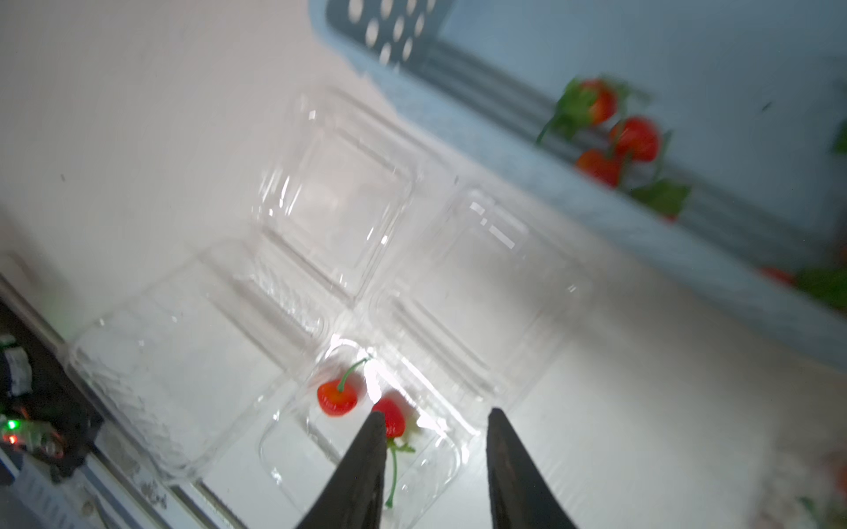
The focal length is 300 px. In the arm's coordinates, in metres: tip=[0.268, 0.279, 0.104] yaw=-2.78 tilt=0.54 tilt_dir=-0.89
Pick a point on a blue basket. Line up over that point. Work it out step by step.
Blue basket: at (430, 59)
Where the gripper would land: (455, 353)
Error right in the image ≈ -0.017 m
Error up in the image ≈ 0.182 m
Image right, in the arm's axes = (cos(yaw), sin(yaw)) = (cos(-2.78), sin(-2.78)) = (-0.935, -0.354)
Image up, in the arm's axes = (-sin(yaw), cos(yaw)) = (0.354, -0.935)
Move = error right * image right + error up * image up = -0.017 * (-0.935, -0.354) + 0.182 * (0.354, -0.935) = (0.080, -0.164) m
New position = tip + move = (0.268, 0.279) + (0.080, -0.164) = (0.348, 0.115) m
Distance to move = sqrt(0.080^2 + (-0.164)^2) = 0.182 m
Lined up before the move (within 0.02 m)? 0.182 >= 0.02, so no
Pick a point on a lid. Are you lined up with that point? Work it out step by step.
Lid: at (339, 184)
Where the gripper would land: (455, 353)
Error right in the image ≈ -0.082 m
Error up in the image ≈ 0.107 m
Image right, in the arm's axes = (cos(yaw), sin(yaw)) = (cos(-2.78), sin(-2.78)) = (-0.935, -0.354)
Image up, in the arm's axes = (-sin(yaw), cos(yaw)) = (0.354, -0.935)
Move = error right * image right + error up * image up = -0.082 * (-0.935, -0.354) + 0.107 * (0.354, -0.935) = (0.115, -0.071) m
New position = tip + move = (0.268, 0.279) + (0.115, -0.071) = (0.383, 0.208) m
Distance to move = sqrt(0.115^2 + (-0.071)^2) = 0.135 m
Lined up (within 0.02 m)? 0.135 >= 0.02, so no
